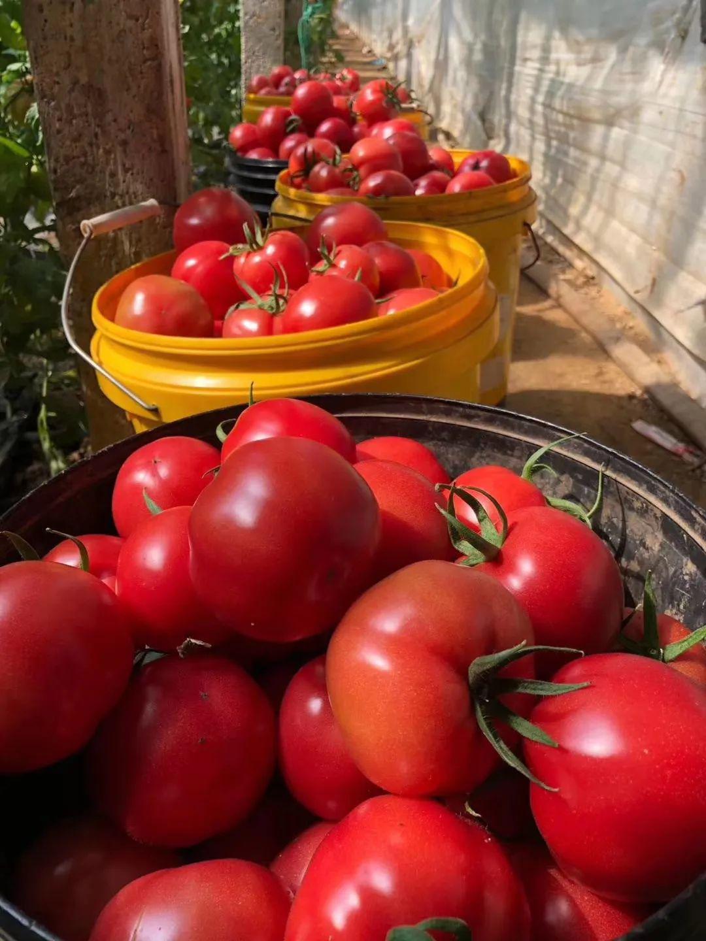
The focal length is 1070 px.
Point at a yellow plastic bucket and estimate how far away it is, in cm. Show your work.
Position in the image: (314, 355)
Edge pixels: (99, 374), (497, 321)
Apparent span = sqrt((497 - 99)^2 + (374 - 321)^2) = 402 px
True span: about 25.1 cm
Distance from the camera = focal length * true span / apparent span = 1070 * 25.1 / 402 = 66.8 cm
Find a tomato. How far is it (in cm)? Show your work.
Position in the image: (421, 677)
Edge pixels: (395, 791), (446, 562)
Apparent span = sqrt((446 - 395)^2 + (791 - 562)^2) = 235 px
True span: about 9.3 cm
Distance from the camera = focal length * true span / apparent span = 1070 * 9.3 / 235 = 42.3 cm
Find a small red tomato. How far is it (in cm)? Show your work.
Position in the image: (318, 749)
Edge pixels: (297, 674), (336, 819)
Apparent span = sqrt((336 - 297)^2 + (819 - 674)^2) = 150 px
True span: about 6.3 cm
Distance from the camera = focal length * true span / apparent span = 1070 * 6.3 / 150 = 44.9 cm
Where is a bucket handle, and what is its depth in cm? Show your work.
Position in the image: (87, 235)
Edge pixels: (100, 374), (114, 209)
Apparent span = sqrt((114 - 100)^2 + (374 - 209)^2) = 166 px
True span: about 11.2 cm
Distance from the camera = focal length * true span / apparent span = 1070 * 11.2 / 166 = 72.2 cm
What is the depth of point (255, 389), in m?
0.646
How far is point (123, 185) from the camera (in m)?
0.816
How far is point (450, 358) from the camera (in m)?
0.698
